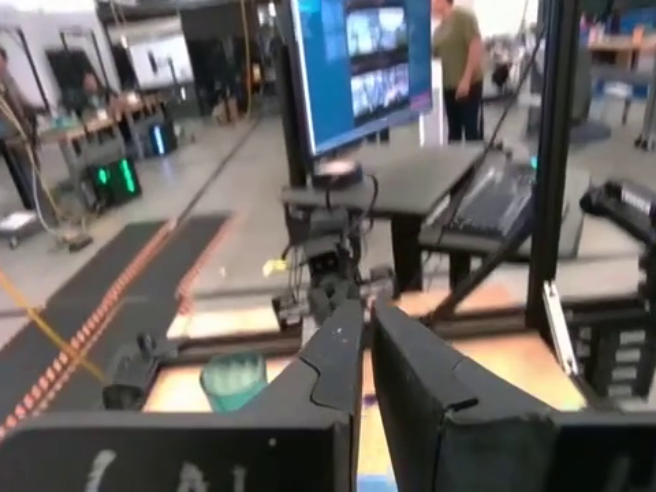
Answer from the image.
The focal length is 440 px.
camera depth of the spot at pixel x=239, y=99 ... 5930 millimetres
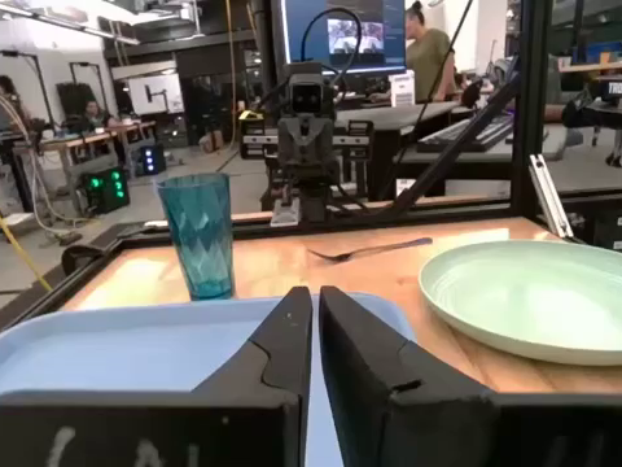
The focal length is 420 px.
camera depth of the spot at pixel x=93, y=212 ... 4517 millimetres
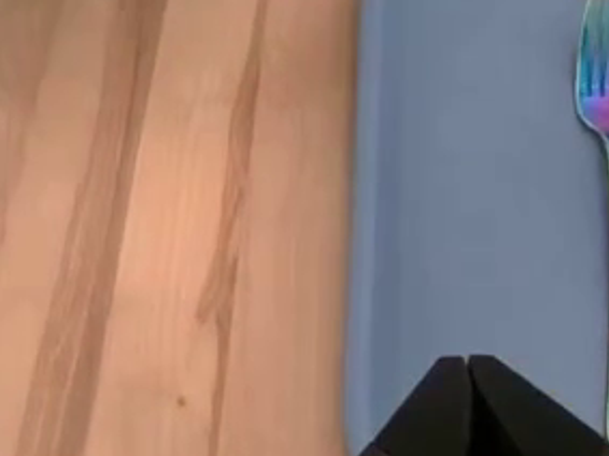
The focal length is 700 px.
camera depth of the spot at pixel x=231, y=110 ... 313 millimetres
